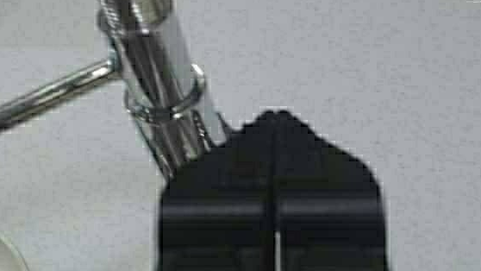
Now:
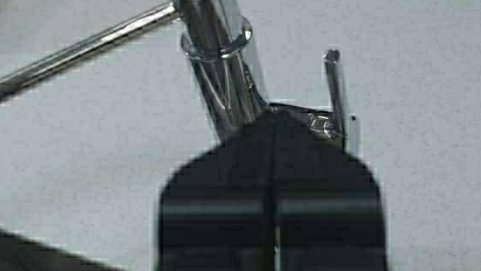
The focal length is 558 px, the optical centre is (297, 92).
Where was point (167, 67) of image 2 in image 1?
hidden
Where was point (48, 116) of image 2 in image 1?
hidden
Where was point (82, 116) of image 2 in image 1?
[41, 122]
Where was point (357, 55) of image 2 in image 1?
[335, 65]
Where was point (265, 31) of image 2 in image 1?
[239, 34]
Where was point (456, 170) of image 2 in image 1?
[434, 199]
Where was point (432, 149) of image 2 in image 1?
[409, 175]
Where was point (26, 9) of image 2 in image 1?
out of view
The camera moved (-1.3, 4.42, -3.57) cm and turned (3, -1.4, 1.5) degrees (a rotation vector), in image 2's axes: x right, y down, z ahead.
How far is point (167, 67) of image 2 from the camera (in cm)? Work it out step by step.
Match in image 1: hidden, so can't triangulate
Depth by eye: about 67.5 cm
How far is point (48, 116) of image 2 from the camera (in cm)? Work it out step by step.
Match in image 1: hidden, so can't triangulate
Depth by eye: about 64.3 cm
